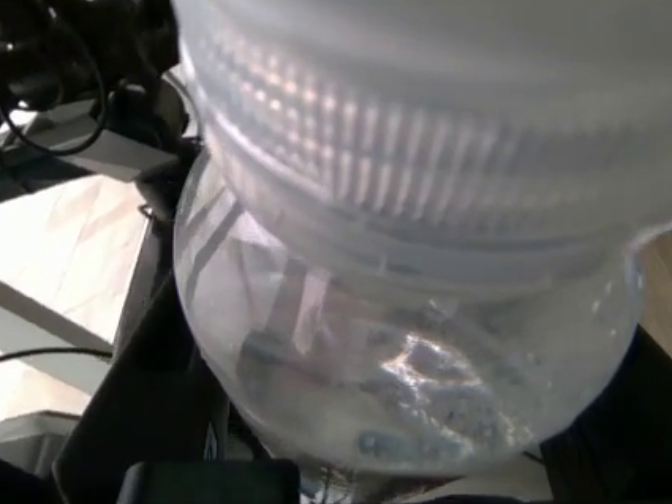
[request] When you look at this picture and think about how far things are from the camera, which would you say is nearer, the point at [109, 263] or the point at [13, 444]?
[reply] The closer one is the point at [13, 444].
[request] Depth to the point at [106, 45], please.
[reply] It's roughly 0.417m from the lens.
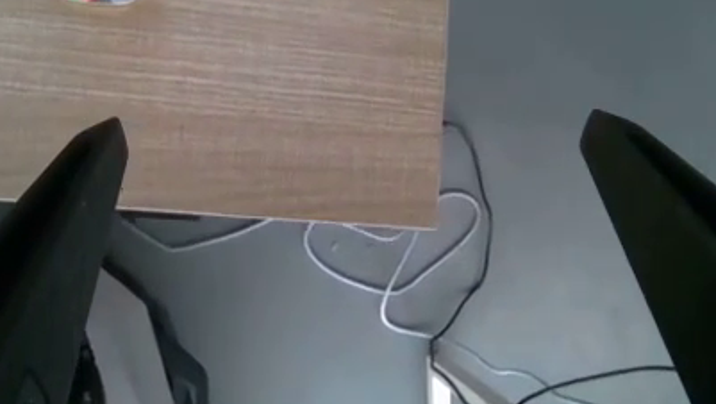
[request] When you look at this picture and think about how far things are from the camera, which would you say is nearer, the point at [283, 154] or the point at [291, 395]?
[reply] The closer one is the point at [283, 154].
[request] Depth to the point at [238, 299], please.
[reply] It's roughly 1.092m from the lens.
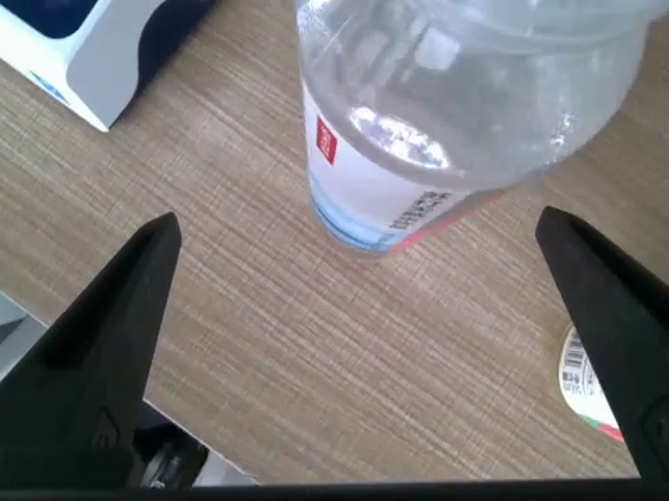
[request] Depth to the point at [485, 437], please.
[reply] It's roughly 0.217m from the lens.
